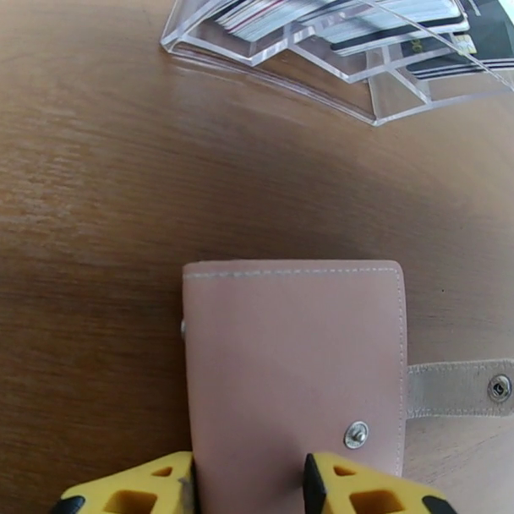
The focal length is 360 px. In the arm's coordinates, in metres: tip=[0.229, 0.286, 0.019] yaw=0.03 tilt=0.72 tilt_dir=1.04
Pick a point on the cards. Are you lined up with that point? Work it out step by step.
Cards: pixel (406, 25)
Where the gripper would land, going straight down: (273, 457)
Gap right in the image ≈ 0.033 m
Gap up in the image ≈ 0.130 m
Image right, in the arm's axes = (cos(yaw), sin(yaw)) = (cos(0.03), sin(0.03)) = (1.000, 0.030)
Image up, in the arm's axes = (-sin(yaw), cos(yaw)) = (-0.030, 1.000)
Move = gap right × image right + gap up × image up = 0.033 × (1.000, 0.030) + 0.130 × (-0.030, 1.000) = (0.029, 0.131) m
Target = tip + move = (0.229, 0.286) + (0.029, 0.131) = (0.258, 0.417) m
Distance to move = √(0.029² + 0.131²) = 0.134 m
Lined up (within 0.02 m)? 0.134 ≥ 0.02, so no
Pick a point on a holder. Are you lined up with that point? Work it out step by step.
Holder: pixel (296, 356)
Where the gripper would land, going straight down: (273, 457)
Gap right in the image ≈ 0.004 m
Gap up in the image ≈ 0.029 m
Image right, in the arm's axes = (cos(yaw), sin(yaw)) = (cos(0.03), sin(0.03)) = (1.000, 0.030)
Image up, in the arm's axes = (-sin(yaw), cos(yaw)) = (-0.030, 1.000)
Move = gap right × image right + gap up × image up = 0.004 × (1.000, 0.030) + 0.029 × (-0.030, 1.000) = (0.003, 0.029) m
Target = tip + move = (0.229, 0.286) + (0.003, 0.029) = (0.232, 0.315) m
Distance to move = √(0.003² + 0.029²) = 0.029 m
Lined up (within 0.02 m)? 0.029 ≥ 0.02, so no
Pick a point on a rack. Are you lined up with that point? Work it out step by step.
Rack: pixel (330, 90)
Where the gripper would land, going straight down: (273, 457)
Gap right in the image ≈ 0.035 m
Gap up in the image ≈ 0.132 m
Image right, in the arm's axes = (cos(yaw), sin(yaw)) = (cos(0.03), sin(0.03)) = (1.000, 0.030)
Image up, in the arm's axes = (-sin(yaw), cos(yaw)) = (-0.030, 1.000)
Move = gap right × image right + gap up × image up = 0.035 × (1.000, 0.030) + 0.132 × (-0.030, 1.000) = (0.031, 0.133) m
Target = tip + move = (0.229, 0.286) + (0.031, 0.133) = (0.260, 0.419) m
Distance to move = √(0.031² + 0.133²) = 0.137 m
Lined up (within 0.02 m)? 0.137 ≥ 0.02, so no
